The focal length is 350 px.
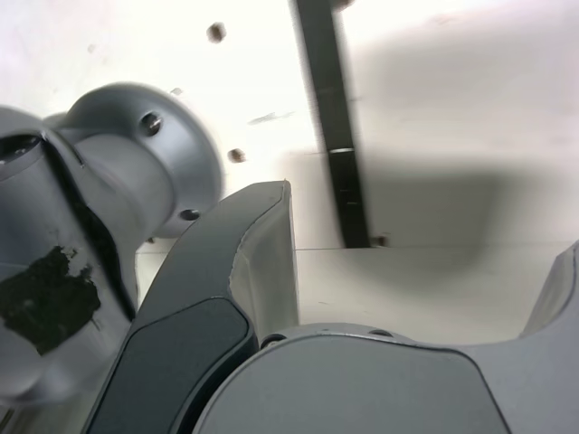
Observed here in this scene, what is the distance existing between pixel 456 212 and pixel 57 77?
0.250m

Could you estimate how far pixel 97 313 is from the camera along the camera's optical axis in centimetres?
16.4

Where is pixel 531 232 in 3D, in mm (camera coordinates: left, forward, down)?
(-136, 195, 9)

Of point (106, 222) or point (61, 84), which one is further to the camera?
point (61, 84)

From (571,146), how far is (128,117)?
0.751 feet

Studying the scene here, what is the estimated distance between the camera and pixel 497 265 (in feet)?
0.693

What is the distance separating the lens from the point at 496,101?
6.41 inches

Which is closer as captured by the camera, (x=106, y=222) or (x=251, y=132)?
(x=106, y=222)

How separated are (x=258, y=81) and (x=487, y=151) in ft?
0.400

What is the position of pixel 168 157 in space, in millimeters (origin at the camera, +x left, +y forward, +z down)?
(70, 208, -35)

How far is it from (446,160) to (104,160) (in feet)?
0.586

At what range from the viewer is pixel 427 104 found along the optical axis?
0.560 ft

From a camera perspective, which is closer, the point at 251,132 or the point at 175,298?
the point at 175,298

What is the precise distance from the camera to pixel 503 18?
0.477ft

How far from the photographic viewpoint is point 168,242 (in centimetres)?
27.2

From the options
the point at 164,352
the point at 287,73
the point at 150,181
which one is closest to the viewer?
the point at 164,352

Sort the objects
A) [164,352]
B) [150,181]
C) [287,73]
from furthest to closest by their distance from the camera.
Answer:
1. [150,181]
2. [287,73]
3. [164,352]

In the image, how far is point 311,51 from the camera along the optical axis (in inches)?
6.70

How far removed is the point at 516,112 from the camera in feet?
0.536

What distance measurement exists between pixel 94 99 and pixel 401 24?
0.169 meters

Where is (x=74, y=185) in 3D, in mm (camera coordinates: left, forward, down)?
(92, 152, -14)

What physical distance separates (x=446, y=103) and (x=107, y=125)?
185mm

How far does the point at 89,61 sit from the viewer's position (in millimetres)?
201
